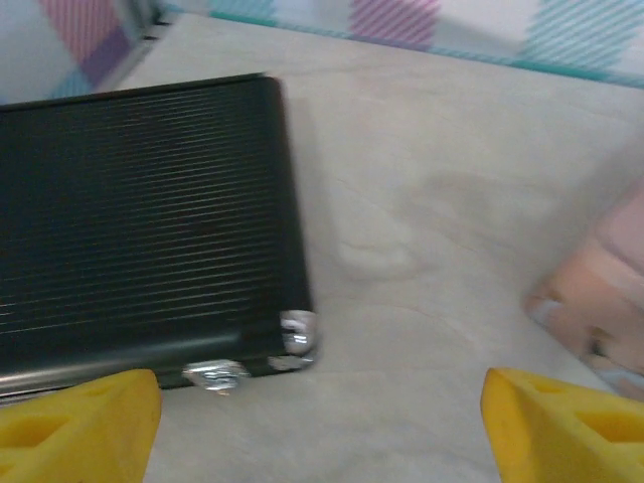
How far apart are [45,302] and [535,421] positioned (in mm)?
215

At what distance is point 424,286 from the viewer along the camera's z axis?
267 millimetres

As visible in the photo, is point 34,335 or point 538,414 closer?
point 538,414

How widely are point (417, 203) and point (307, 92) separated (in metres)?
0.16

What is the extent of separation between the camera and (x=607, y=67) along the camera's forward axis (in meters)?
0.38

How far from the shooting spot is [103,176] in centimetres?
23.7

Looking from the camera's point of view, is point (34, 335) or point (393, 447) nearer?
point (34, 335)

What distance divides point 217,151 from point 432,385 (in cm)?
19.2

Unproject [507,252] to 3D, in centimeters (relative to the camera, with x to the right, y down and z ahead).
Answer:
(13.5, 0.7, 27.8)

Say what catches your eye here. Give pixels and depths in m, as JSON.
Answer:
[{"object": "case", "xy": [131, 252], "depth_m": 0.208}, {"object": "pink tin", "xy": [603, 301], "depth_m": 0.193}]

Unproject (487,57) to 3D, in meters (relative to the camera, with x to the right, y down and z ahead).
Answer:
(0.174, -0.188, 0.398)

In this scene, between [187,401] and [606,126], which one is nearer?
[187,401]

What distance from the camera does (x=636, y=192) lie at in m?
0.20

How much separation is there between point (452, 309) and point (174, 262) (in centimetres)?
17.4

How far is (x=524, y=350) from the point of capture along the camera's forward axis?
0.795 ft

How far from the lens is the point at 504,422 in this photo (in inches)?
3.31

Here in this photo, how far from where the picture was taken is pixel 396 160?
0.32 meters

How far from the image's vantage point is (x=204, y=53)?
1.331 ft
